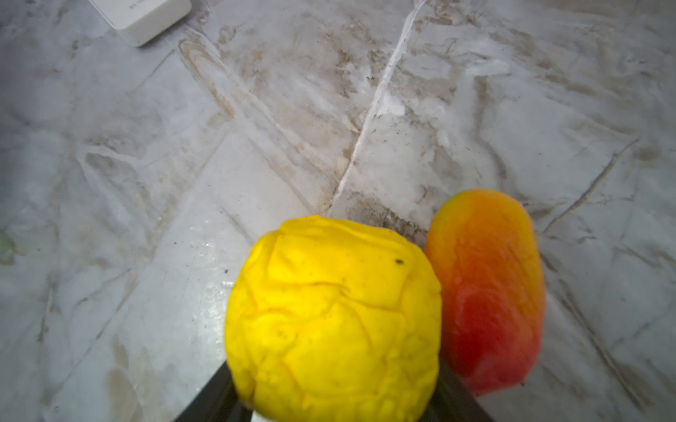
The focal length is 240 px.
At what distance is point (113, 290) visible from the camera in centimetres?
12.7

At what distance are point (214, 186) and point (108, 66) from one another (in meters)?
0.124

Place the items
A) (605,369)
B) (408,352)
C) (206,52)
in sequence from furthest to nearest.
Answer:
(206,52) → (605,369) → (408,352)

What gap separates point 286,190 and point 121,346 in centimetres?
11.2

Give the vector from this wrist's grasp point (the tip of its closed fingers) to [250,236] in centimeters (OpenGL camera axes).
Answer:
(-4.5, 3.5, -3.9)

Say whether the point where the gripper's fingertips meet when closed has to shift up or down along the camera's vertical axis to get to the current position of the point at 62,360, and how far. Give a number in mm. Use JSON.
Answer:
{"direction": "down", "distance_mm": 22}

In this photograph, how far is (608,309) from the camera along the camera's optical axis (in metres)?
0.120

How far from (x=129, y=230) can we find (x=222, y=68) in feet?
0.376

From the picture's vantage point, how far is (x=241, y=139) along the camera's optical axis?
5.92 inches

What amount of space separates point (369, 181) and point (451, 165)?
0.166ft

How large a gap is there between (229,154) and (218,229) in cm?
4.4

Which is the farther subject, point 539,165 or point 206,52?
point 206,52

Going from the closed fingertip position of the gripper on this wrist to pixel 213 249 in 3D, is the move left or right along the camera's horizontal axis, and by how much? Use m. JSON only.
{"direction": "left", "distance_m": 0.065}

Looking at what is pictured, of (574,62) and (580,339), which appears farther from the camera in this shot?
(574,62)

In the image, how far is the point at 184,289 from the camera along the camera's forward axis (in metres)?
0.127

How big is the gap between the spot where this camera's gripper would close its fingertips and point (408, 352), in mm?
44

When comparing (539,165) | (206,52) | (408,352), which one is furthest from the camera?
(206,52)

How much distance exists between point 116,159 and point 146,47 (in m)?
0.085

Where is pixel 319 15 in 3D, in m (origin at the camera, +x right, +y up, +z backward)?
(-0.010, 0.135, -0.177)

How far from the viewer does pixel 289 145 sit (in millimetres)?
149

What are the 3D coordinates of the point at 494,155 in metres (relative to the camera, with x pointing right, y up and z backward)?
(0.098, 0.029, -0.144)

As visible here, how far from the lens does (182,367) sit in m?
0.117

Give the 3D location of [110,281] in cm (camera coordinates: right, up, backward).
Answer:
(-12.1, -3.8, -12.9)

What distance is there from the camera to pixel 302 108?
6.13 inches

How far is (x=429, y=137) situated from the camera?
0.485 feet

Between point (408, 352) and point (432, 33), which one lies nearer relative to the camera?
point (408, 352)

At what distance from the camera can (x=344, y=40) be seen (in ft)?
0.558
